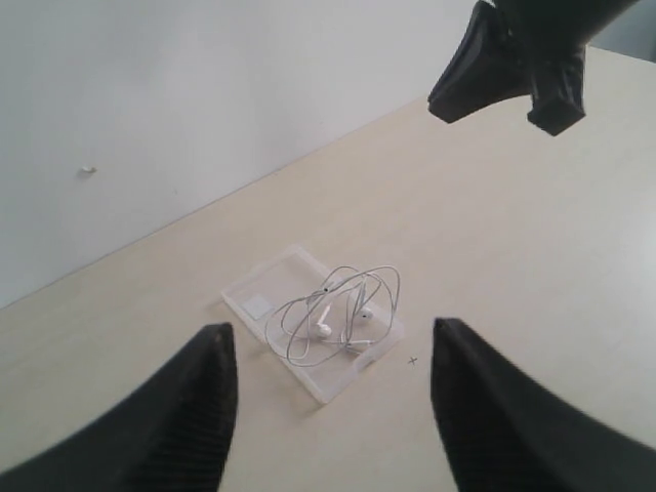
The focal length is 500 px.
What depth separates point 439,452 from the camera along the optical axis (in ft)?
1.401

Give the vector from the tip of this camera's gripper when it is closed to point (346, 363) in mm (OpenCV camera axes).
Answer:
(19, 107, 380)

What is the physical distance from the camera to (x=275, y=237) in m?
0.657

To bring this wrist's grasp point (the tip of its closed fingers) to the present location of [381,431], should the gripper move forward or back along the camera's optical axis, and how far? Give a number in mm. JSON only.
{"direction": "forward", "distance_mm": 327}

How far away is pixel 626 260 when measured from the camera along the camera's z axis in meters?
0.558

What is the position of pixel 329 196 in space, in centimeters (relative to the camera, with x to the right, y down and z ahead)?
(0.5, -3.8, 71.1)

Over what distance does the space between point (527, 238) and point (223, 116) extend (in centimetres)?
41.4

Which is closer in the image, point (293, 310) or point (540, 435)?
point (540, 435)

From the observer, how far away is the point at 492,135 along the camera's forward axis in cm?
77.5

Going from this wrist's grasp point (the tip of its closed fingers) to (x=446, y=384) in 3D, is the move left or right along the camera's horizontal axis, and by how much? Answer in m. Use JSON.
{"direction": "right", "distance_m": 0.024}

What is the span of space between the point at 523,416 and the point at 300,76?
68.8 centimetres

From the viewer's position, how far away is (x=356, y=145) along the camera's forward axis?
80.3cm

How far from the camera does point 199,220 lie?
702mm

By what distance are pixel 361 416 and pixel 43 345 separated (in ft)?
1.194

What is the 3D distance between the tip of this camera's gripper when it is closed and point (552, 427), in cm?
5.7

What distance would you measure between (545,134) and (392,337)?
1.429 ft

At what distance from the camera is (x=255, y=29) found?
640mm

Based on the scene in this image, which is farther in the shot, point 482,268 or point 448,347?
point 482,268

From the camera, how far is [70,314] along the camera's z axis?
59.8 cm

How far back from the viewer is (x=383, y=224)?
2.136ft

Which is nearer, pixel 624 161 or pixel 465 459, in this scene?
pixel 465 459

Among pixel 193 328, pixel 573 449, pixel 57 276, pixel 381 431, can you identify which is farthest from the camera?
pixel 57 276

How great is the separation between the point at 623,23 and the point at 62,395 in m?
1.387

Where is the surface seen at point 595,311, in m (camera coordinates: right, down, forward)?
(0.272, 0.089, 0.514)

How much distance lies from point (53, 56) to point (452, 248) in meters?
0.480

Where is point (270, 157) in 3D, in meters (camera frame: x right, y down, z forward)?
(-0.084, -0.098, 0.754)

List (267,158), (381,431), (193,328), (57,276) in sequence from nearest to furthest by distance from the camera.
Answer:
(381,431) → (193,328) → (57,276) → (267,158)
